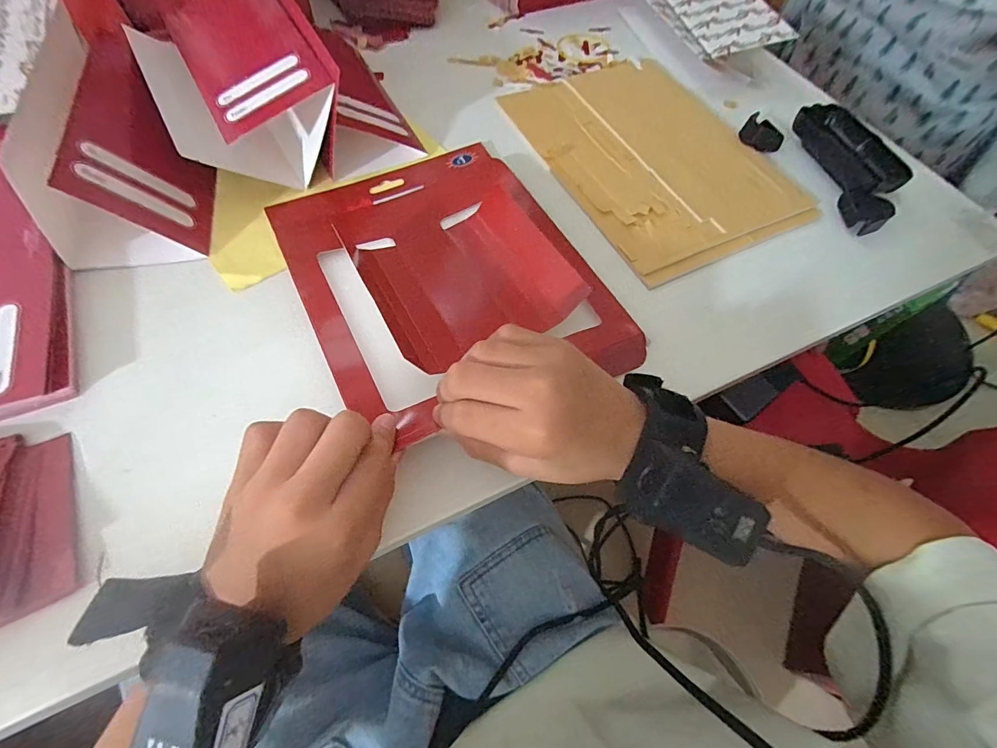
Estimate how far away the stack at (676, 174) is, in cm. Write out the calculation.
Endpoints: (499, 97), (816, 217)
Physical size ~ 31.1 cm
Size in pixels = sqrt((816 - 499)**2 + (217 - 97)**2) = 339 px
Focal length ~ 430 px
Distance = focal length * physical size / size in pixels = 430 * 31.1 / 339 = 39.4 cm
